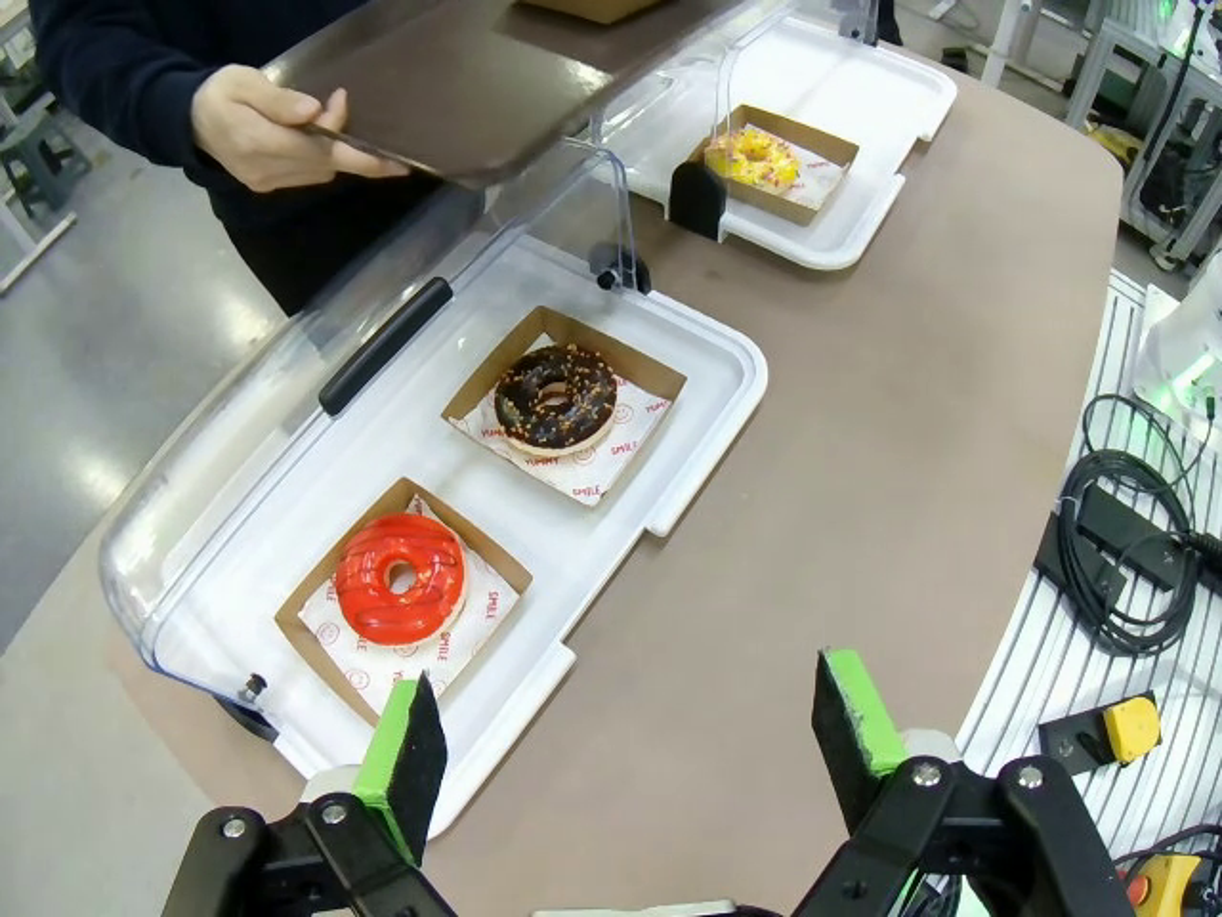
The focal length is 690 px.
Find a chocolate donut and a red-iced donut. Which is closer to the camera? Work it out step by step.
Chocolate donut: at (554, 400), depth ≈ 51.6 cm
Red-iced donut: at (392, 619), depth ≈ 43.8 cm
Comparison: 43.8 < 51.6
Closer to the camera: red-iced donut
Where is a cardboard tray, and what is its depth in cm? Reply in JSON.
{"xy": [396, 497], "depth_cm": 48.5}
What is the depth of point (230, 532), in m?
0.32
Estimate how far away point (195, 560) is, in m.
0.31
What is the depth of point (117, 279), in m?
2.01
